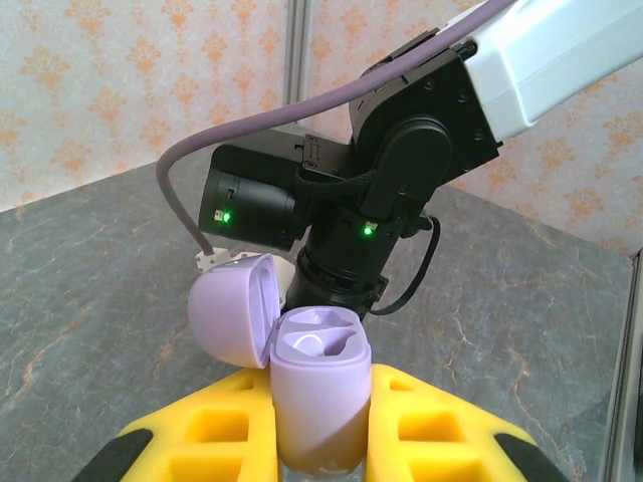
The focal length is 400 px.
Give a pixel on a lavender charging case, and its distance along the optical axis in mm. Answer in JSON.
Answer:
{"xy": [318, 397], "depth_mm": 69}

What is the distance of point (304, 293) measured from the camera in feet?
0.880

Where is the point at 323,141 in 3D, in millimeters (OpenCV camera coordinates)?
(4, -64, 251)

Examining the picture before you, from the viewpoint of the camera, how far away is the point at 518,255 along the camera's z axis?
0.566 meters

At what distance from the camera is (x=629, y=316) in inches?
19.11

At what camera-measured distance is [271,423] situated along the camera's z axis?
6.5 centimetres

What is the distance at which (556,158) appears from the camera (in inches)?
25.40

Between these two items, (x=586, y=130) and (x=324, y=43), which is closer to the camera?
(x=586, y=130)

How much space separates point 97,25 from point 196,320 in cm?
63.2

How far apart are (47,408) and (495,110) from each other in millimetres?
388

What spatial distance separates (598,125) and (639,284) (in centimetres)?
24.3

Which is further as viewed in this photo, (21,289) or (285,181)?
(21,289)

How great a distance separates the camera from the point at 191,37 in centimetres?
66.3

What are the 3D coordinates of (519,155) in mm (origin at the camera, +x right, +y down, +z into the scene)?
(350, -150, 677)

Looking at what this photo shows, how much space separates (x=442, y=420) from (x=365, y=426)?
1.4 cm

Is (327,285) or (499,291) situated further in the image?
(499,291)

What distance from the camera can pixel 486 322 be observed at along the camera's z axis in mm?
451

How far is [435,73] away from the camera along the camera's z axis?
0.175 metres
